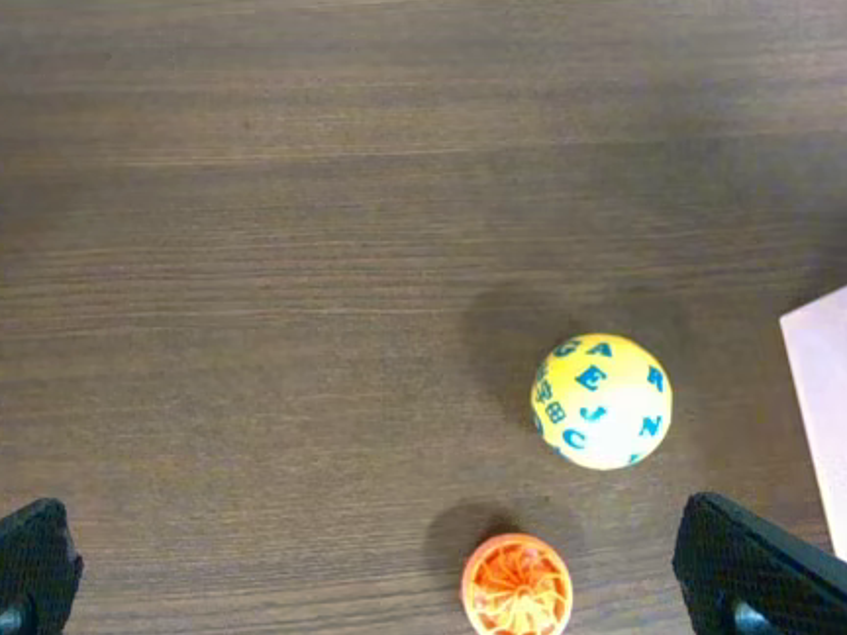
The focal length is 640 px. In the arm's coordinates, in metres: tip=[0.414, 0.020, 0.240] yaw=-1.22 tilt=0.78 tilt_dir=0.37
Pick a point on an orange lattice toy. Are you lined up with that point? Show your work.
Orange lattice toy: at (518, 581)
Where the gripper would land if lowered vertically: (390, 525)
Error right in the image ≈ 0.061 m
Error up in the image ≈ -0.025 m
Image right, in the arm's axes = (cos(yaw), sin(yaw)) = (cos(-1.22), sin(-1.22)) = (0.344, -0.939)
Image up, in the arm's axes = (-sin(yaw), cos(yaw)) = (0.939, 0.344)
Move = error right × image right + error up × image up = 0.061 × (0.344, -0.939) + (-0.025) × (0.939, 0.344) = (-0.002, -0.066) m
New position = tip + move = (0.414, 0.020) + (-0.002, -0.066) = (0.412, -0.046) m
Length of the move = √((-0.002)² + (-0.066)²) = 0.066 m
Lined up (within 0.02 m)? 0.066 ≥ 0.02, so no
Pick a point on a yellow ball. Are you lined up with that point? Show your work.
Yellow ball: at (600, 400)
Where the gripper would land if lowered vertically: (390, 525)
Error right in the image ≈ 0.096 m
Error up in the image ≈ 0.054 m
Image right, in the arm's axes = (cos(yaw), sin(yaw)) = (cos(-1.22), sin(-1.22)) = (0.344, -0.939)
Image up, in the arm's axes = (-sin(yaw), cos(yaw)) = (0.939, 0.344)
Move = error right × image right + error up × image up = 0.096 × (0.344, -0.939) + 0.054 × (0.939, 0.344) = (0.084, -0.072) m
New position = tip + move = (0.414, 0.020) + (0.084, -0.072) = (0.498, -0.052) m
Length of the move = √(0.084² + (-0.072)²) = 0.111 m
Lined up (within 0.02 m)? 0.111 ≥ 0.02, so no
